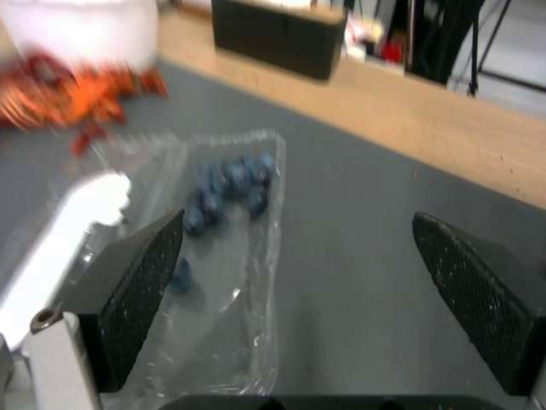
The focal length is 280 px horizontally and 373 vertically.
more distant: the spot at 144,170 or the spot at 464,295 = the spot at 144,170
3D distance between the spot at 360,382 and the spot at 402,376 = 31 mm
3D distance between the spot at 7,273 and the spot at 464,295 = 302 mm
